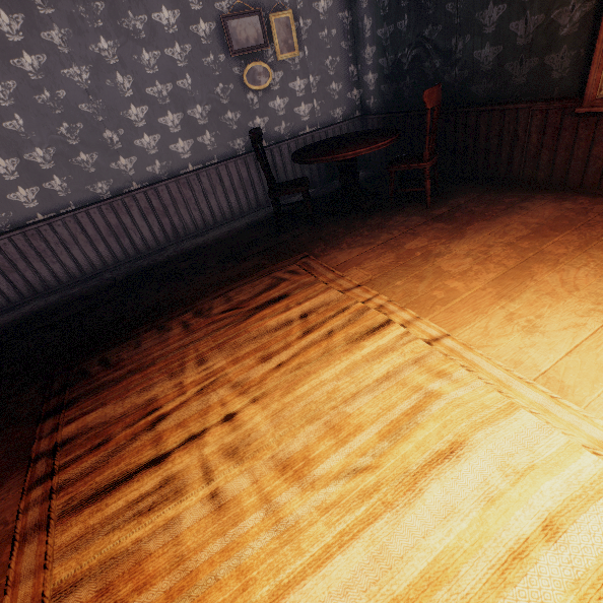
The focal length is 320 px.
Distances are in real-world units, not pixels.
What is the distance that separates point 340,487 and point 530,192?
387 cm

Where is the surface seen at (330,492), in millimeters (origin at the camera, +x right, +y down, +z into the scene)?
(131, 866, 1440)

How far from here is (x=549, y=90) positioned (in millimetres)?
3320

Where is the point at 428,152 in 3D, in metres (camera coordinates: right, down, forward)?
(1.42, -1.64, 3.64)

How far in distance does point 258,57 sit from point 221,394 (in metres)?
4.76

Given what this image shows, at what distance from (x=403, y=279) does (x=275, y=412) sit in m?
1.62

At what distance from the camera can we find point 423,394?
1.75 meters

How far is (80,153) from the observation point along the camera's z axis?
162 inches

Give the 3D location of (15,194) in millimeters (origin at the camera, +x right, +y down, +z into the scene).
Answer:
(-3430, -1278, 3973)

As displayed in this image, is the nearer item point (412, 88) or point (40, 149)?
point (40, 149)

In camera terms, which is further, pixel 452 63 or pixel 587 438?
pixel 452 63

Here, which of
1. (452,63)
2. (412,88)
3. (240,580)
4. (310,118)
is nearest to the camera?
(240,580)

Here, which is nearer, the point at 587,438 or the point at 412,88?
the point at 587,438

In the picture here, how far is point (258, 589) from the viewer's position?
1.21 m

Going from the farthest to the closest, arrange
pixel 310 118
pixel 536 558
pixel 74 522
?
1. pixel 310 118
2. pixel 74 522
3. pixel 536 558

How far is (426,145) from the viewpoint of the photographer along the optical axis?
3.59 metres

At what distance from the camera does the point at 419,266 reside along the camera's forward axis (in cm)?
292

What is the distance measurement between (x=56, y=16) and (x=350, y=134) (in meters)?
3.54

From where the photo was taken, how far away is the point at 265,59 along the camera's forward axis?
15.4ft

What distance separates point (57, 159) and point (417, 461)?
499 centimetres

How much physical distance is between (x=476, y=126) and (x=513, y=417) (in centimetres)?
389

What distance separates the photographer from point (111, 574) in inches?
54.2

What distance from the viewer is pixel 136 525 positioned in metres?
1.53
